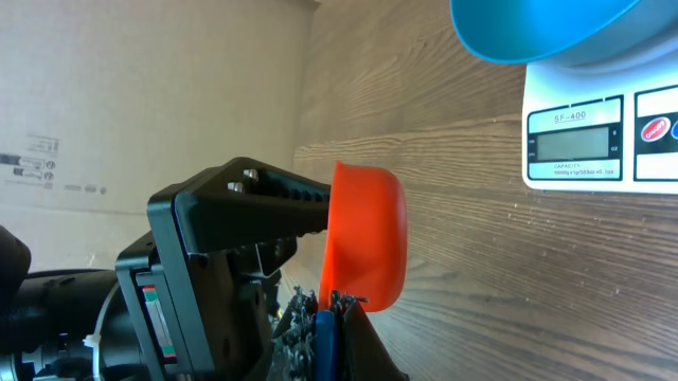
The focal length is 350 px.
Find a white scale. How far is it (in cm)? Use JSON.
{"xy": [599, 107], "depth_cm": 23.4}
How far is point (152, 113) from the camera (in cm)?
78.0
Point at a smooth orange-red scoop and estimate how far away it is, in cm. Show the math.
Pixel: (366, 250)
Edge pixels: (329, 235), (406, 244)
Apparent span = √((406 − 329)² + (244 − 235)²) = 78 px
True span ≈ 2.8 cm
Depth = focal length × true span / apparent span = 350 × 2.8 / 78 = 12.6 cm
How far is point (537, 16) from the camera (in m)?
0.255
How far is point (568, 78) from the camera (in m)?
0.253
